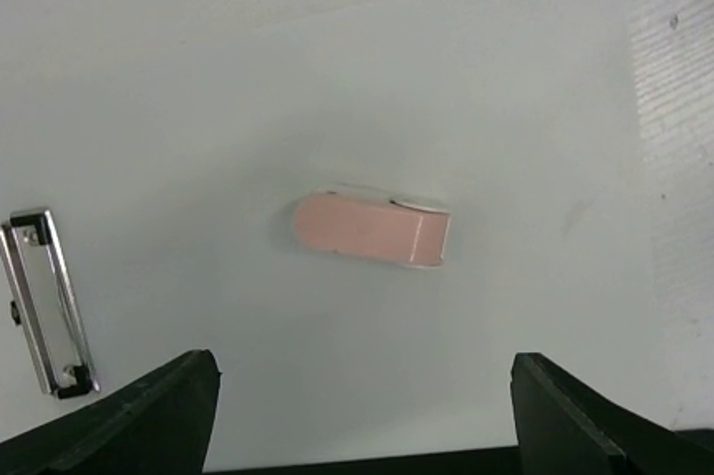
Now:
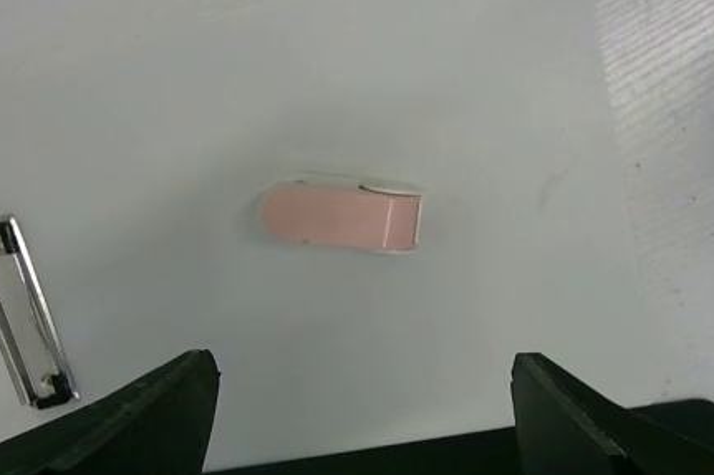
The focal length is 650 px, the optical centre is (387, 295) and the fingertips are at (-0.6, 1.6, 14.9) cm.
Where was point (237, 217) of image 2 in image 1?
[268, 223]
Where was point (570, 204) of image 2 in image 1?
[594, 230]
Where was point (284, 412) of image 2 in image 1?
[292, 416]
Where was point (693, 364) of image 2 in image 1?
[705, 394]
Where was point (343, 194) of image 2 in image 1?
[374, 208]
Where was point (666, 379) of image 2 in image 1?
[679, 407]
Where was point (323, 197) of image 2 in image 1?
[355, 210]
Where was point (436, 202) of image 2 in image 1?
[463, 221]
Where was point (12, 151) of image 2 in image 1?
[52, 145]
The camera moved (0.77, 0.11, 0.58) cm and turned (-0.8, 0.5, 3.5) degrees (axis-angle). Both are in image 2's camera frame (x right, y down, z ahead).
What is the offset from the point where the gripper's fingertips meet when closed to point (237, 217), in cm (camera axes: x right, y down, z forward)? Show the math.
Same point in image 1: (268, 223)
Lens distortion: small
Corrected for the turn = (268, 223) rotated by (0.8, -0.5, -3.5) degrees = (257, 221)
Disparity in x = 257 - 237 = 20 px
Pixels from centre = 257 - 387 = -130 px
Depth = (focal length * move right - pixels from centre * move ahead) / disparity = (650 * 0.77 - (-130) * 0.58) / 20 = (500.5 - (-75.4)) / 20 = 575.9 / 20 = 28.8 cm
Right of the camera = (x - centre x) * depth / focal length = (237 - 387) * 28.8 / 650 = -6.6 cm
Down from the camera = (y - centre y) * depth / focal length = (217 - 295) * 28.8 / 650 = -3.5 cm
Offset = (right, down, depth) - fingertips = (-6.6, -3.5, 28.8) - (-0.6, 1.6, 14.9) = (-6.0, -5.1, 13.9) cm
Between the fingers? no
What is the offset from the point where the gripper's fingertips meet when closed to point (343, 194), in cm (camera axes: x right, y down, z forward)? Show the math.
Same point in image 1: (374, 208)
Lens distortion: small
Corrected for the turn = (374, 208) rotated by (0.8, -0.5, -3.5) degrees = (363, 200)
Disparity in x = 363 - 343 = 20 px
Pixels from centre = 363 - 387 = -24 px
Depth = (focal length * move right - pixels from centre * move ahead) / disparity = (650 * 0.77 - (-24) * 0.58) / 20 = (500.5 - (-13.92)) / 20 = 514.42 / 20 = 25.7 cm
Right of the camera = (x - centre x) * depth / focal length = (343 - 387) * 25.7 / 650 = -1.7 cm
Down from the camera = (y - centre y) * depth / focal length = (194 - 295) * 25.7 / 650 = -4.0 cm
Offset = (right, down, depth) - fingertips = (-1.7, -4.0, 25.7) - (-0.6, 1.6, 14.9) = (-1.1, -5.6, 10.8) cm
Between the fingers? no
